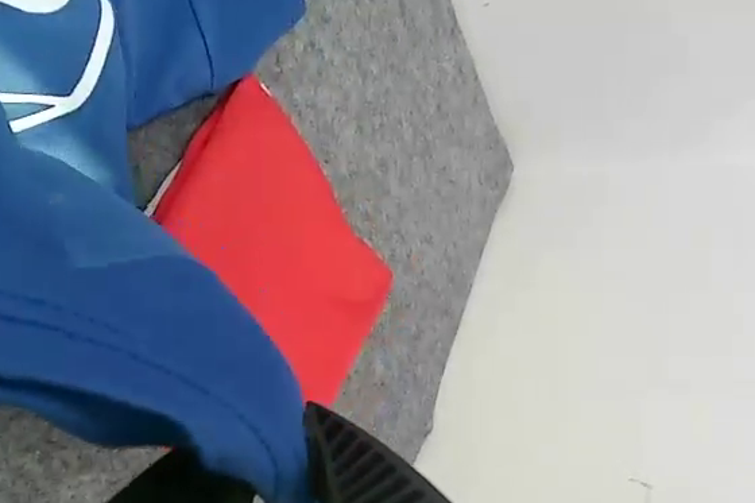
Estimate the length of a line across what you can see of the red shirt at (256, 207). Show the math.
Physical size ≈ 14.0 cm
Edge pixels: (194, 134), (366, 338)
Apparent size = √((366 − 194)² + (338 − 134)²) = 267 px
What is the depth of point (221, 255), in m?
0.259
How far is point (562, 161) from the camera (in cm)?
63.2
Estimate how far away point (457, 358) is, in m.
0.582
